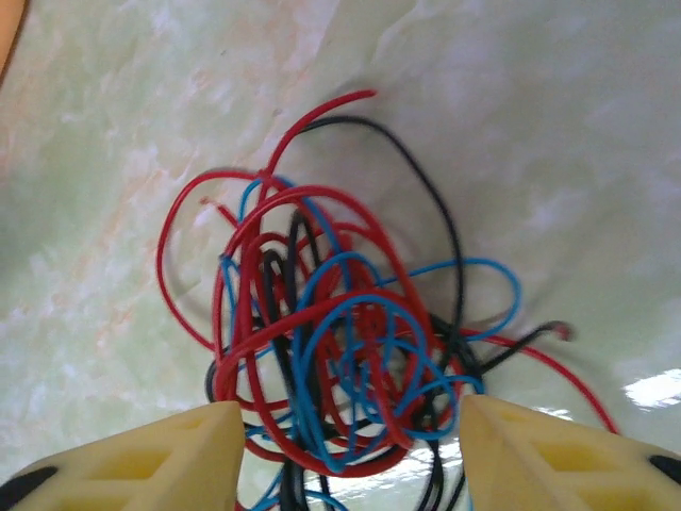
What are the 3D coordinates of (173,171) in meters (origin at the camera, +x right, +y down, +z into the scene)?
(-0.085, -0.042, 0.208)

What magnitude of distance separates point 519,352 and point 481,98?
0.320 feet

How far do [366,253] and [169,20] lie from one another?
15.4cm

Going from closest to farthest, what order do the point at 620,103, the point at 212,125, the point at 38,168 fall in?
the point at 620,103
the point at 212,125
the point at 38,168

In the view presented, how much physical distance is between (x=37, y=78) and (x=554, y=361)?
0.30m

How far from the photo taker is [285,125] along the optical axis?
185mm

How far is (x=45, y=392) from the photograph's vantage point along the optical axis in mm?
249

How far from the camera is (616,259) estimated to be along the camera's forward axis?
143 millimetres

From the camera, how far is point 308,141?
0.18 m

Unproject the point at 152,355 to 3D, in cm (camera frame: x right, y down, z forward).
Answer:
(-10.1, 5.2, 21.8)

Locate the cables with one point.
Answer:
(341, 351)

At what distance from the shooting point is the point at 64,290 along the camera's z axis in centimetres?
23.9

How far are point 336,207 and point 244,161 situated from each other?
52 mm

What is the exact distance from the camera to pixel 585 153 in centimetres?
14.5

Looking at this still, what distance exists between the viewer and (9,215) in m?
0.25

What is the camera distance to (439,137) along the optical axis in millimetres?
162

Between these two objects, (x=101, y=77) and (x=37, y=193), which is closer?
(x=101, y=77)

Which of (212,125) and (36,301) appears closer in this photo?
(212,125)
